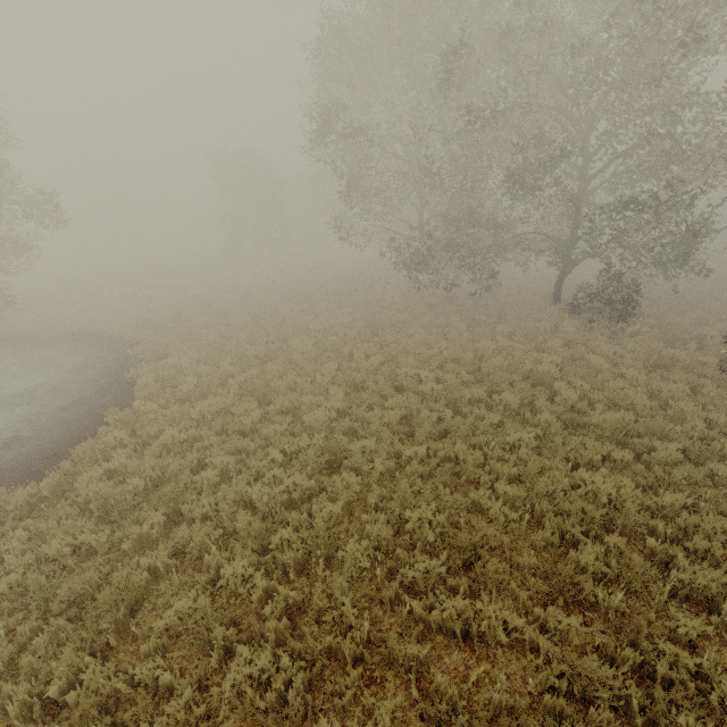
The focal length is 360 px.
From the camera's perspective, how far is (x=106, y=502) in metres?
6.16

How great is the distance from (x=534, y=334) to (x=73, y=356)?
18632 millimetres

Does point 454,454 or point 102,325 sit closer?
point 454,454

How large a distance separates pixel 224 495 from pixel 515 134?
60.4 ft

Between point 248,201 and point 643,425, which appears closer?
point 643,425

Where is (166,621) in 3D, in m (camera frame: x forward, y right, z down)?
(4.32, -2.34, 3.07)

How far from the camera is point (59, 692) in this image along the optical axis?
393cm

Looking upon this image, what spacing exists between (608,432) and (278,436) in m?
7.08

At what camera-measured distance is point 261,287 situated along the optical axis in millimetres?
26531

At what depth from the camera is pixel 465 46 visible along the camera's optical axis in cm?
1223

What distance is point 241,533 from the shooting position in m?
5.52

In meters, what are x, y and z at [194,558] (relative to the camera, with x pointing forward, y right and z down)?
(5.69, -2.64, 3.05)

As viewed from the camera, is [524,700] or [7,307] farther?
[7,307]

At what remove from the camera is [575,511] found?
571cm

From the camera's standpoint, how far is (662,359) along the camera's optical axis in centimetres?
1130

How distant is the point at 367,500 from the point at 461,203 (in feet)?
58.9

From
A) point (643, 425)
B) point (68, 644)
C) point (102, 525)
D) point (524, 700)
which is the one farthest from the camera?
point (643, 425)

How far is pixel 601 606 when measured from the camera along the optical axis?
15.2 ft

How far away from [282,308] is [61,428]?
37.0 ft

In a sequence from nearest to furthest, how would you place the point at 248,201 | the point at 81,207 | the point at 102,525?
1. the point at 102,525
2. the point at 248,201
3. the point at 81,207

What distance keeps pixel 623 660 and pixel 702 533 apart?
268 cm

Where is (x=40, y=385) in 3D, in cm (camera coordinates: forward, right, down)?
(1227, -1090, 75)
